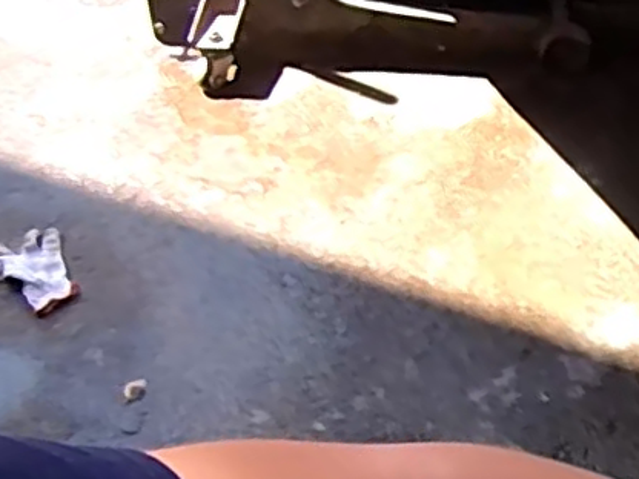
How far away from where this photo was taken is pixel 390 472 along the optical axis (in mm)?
384

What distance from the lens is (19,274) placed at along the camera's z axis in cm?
118.9

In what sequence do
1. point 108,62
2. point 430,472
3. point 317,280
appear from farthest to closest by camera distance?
point 108,62
point 317,280
point 430,472

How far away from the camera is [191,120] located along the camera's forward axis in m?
1.481

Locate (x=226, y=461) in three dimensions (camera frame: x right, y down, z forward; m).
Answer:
(-0.039, 0.093, 0.367)

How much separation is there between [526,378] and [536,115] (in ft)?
1.644

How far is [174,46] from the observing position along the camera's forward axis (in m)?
1.591

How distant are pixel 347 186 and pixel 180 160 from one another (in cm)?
28.0

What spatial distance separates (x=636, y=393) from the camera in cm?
102.0

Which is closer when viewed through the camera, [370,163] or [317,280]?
[317,280]

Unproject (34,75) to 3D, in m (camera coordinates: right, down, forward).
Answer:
(-0.513, -0.295, 1.560)

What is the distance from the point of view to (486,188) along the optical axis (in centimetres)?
126.4

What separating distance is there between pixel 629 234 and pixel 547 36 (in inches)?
15.74

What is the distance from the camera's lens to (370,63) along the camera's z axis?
1.488 m

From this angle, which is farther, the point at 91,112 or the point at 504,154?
the point at 91,112

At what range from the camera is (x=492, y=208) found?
1.236 m

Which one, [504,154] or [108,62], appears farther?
[108,62]

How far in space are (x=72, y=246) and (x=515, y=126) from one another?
689 millimetres

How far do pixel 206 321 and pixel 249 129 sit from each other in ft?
1.342

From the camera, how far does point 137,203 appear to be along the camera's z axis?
130.7 cm

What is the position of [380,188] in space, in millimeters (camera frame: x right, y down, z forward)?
(88, -75, 1280)

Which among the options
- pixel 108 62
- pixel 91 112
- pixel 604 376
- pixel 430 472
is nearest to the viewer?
pixel 430 472

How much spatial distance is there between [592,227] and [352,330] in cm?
36.1
